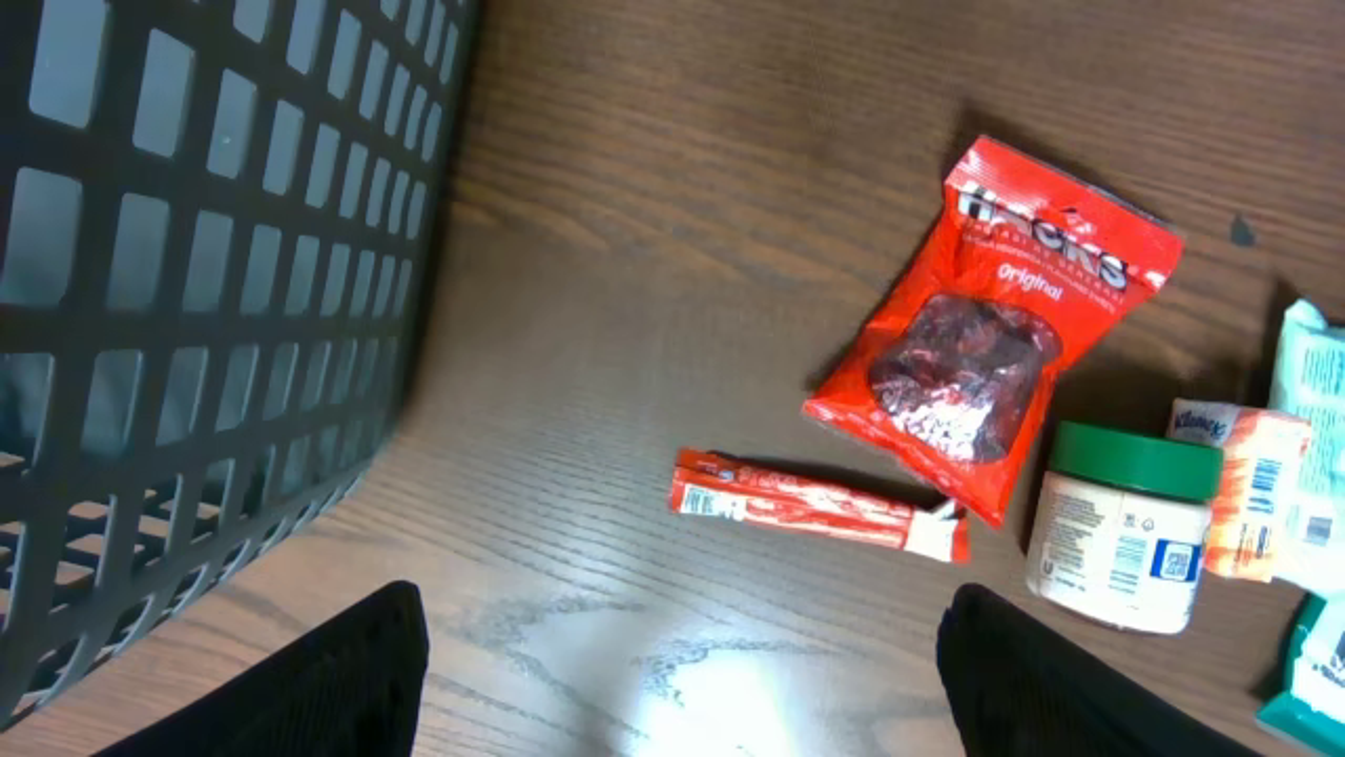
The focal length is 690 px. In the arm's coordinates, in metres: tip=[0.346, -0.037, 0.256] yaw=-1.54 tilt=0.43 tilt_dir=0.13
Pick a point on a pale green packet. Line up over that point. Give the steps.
Pale green packet: pixel (1310, 356)
Where the gripper would land: (697, 426)
Gap right in the picture ≈ 0.292 m
Gap up in the picture ≈ 0.039 m
Picture right, in the arm's axes = (cos(yaw), sin(yaw)) = (cos(-1.54), sin(-1.54)) = (0.031, -1.000)
Picture up, in the arm's axes = (-sin(yaw), cos(yaw)) = (1.000, 0.031)
Move = gap right × picture right + gap up × picture up = 0.292 × (0.031, -1.000) + 0.039 × (1.000, 0.031) = (0.048, -0.291) m
New position = tip + move = (0.346, -0.037) + (0.048, -0.291) = (0.394, -0.328) m
Distance to move = √(0.048² + (-0.291)²) = 0.295 m
Lined up before moving (within 0.02 m)? 0.295 ≥ 0.02, so no
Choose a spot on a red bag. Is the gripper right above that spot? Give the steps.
Red bag: pixel (1043, 259)
Where the gripper would land: (697, 426)
Gap right in the picture ≈ 0.160 m
Gap up in the picture ≈ 0.083 m
Picture right, in the arm's axes = (cos(yaw), sin(yaw)) = (cos(-1.54), sin(-1.54)) = (0.031, -1.000)
Picture up, in the arm's axes = (-sin(yaw), cos(yaw)) = (1.000, 0.031)
Move = gap right × picture right + gap up × picture up = 0.160 × (0.031, -1.000) + 0.083 × (1.000, 0.031) = (0.088, -0.157) m
New position = tip + move = (0.346, -0.037) + (0.088, -0.157) = (0.434, -0.194) m
Distance to move = √(0.088² + (-0.157)²) = 0.180 m
Lined up (within 0.02 m)? 0.180 ≥ 0.02, so no
